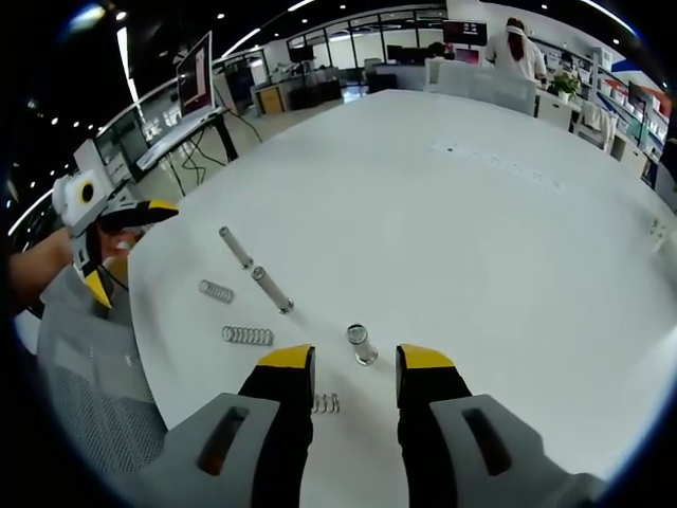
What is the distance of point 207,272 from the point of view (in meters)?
0.26

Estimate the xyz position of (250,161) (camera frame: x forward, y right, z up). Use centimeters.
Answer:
(48.5, -24.2, 21.8)

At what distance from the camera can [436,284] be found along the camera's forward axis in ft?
0.63

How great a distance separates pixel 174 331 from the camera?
19.9 cm

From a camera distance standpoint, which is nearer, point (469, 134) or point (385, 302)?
point (385, 302)

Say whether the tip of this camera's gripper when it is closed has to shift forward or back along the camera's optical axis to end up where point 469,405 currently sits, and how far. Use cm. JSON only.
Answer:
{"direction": "back", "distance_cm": 7.6}

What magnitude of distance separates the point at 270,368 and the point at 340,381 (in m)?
0.09

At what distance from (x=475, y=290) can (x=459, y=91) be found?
3.485 ft

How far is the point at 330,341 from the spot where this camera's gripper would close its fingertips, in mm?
54

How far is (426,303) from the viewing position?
0.596 feet

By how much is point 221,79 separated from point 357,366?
5834 millimetres

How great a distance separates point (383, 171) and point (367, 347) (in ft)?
0.90

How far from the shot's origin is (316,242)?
25.4 cm

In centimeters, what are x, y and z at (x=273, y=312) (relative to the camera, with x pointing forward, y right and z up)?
(20.1, -7.2, -6.0)

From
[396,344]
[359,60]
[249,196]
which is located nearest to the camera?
[396,344]

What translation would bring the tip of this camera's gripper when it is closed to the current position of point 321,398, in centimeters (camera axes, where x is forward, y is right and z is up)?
(1.7, -2.5, -5.1)

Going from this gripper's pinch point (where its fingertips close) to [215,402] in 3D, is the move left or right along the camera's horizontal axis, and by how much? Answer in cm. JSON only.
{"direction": "left", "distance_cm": 4.9}

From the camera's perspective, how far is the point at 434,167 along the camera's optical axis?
32.4 centimetres

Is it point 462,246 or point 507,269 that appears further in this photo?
point 462,246

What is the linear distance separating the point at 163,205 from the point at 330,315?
266mm

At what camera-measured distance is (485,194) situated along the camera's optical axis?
0.867 feet

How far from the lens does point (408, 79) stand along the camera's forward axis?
2.94 meters

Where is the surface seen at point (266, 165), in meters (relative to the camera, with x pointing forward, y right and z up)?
(0.440, -0.178, 0.183)

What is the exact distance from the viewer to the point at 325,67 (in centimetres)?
382.1

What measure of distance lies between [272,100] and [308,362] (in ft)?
17.16

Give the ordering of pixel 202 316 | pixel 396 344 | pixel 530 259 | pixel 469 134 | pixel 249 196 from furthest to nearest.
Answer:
pixel 469 134 > pixel 249 196 > pixel 202 316 > pixel 530 259 > pixel 396 344

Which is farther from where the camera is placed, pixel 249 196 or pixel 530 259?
pixel 249 196
